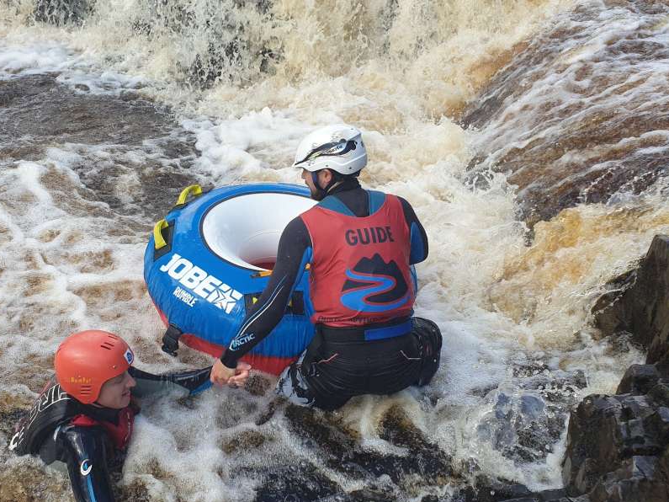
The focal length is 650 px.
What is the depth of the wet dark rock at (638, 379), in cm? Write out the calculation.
Edge pixels: (620, 379), (659, 379)
Actual size: about 17.6 cm
Size in the image = 659 - 620 = 39 px
Distance from the camera = focal length * actual size / size in the image = 650 * 17.6 / 39 = 293.3 cm
